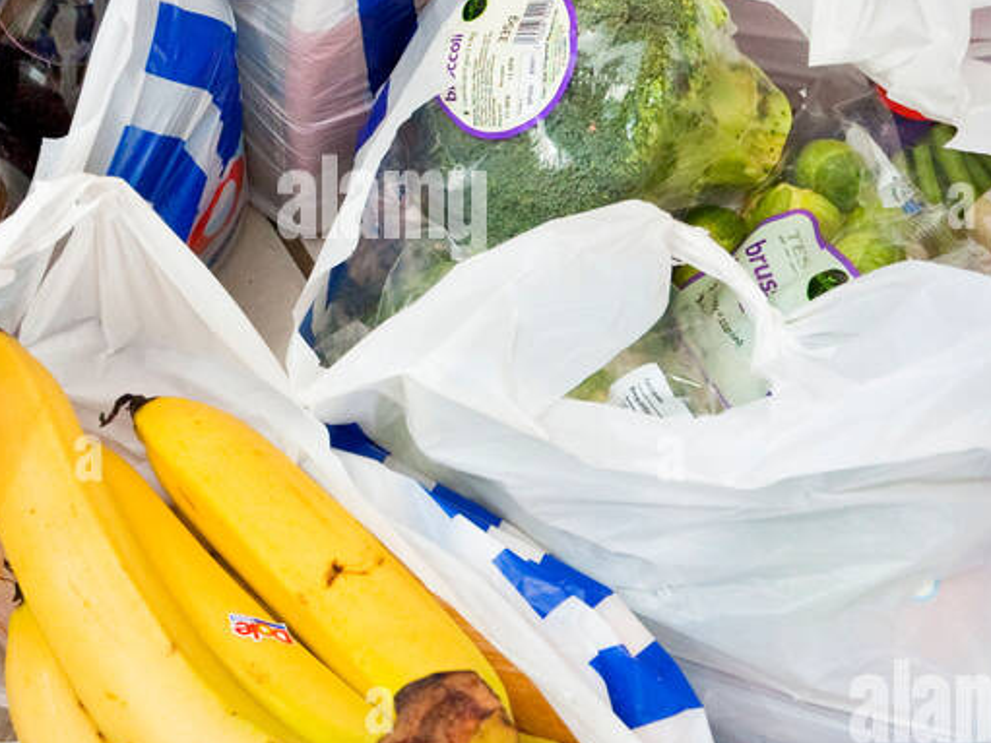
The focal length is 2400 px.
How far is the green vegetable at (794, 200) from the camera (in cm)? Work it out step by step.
Edges: (750, 203), (843, 219)
Real span: about 4.1 cm
Span in pixels = sqrt((843 - 750)^2 + (219 - 203)^2) = 94 px
Distance = focal length * real span / span in pixels = 2400 * 4.1 / 94 = 104.7 cm
